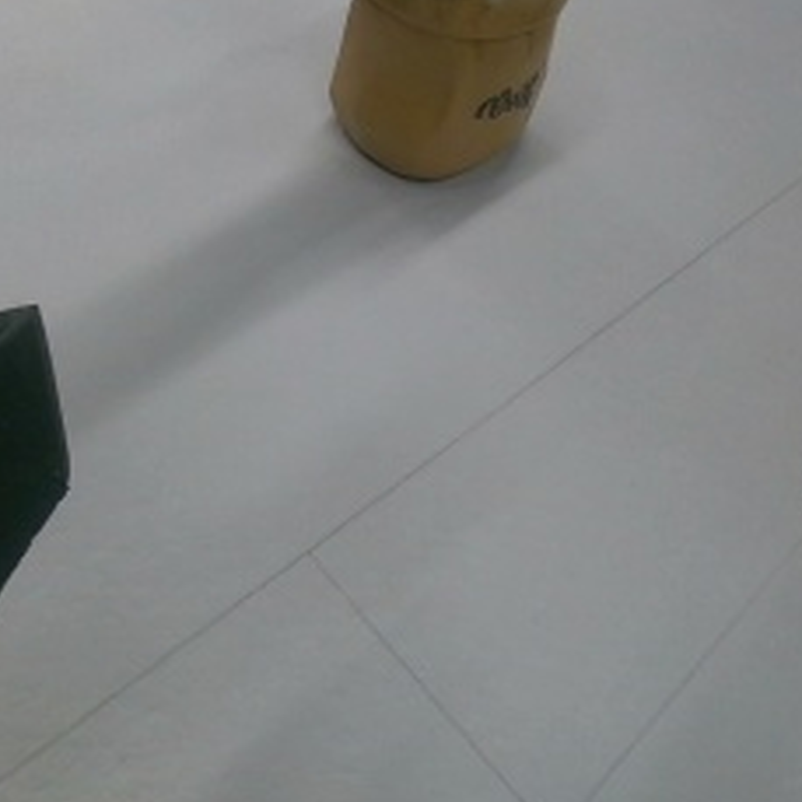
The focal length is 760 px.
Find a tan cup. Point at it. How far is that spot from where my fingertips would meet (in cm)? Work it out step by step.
Where the fingertips would meet: pixel (425, 370), depth ~ 10.8 cm
Tan cup: pixel (446, 43), depth ~ 25.3 cm
Ahead = object depth - fingertip depth = 25.3 - 10.8 = 14.5 cm
Right of the fingertips ~ 1.3 cm
Down from the fingertips ~ -11.5 cm
Distance = sqrt(ahead**2 + right**2 + down**2) = sqrt(14.5**2 + 1.3**2 + (-11.5)**2) = 18.6 cm
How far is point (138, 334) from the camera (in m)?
0.242
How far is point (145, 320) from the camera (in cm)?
24.6
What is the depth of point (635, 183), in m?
0.318
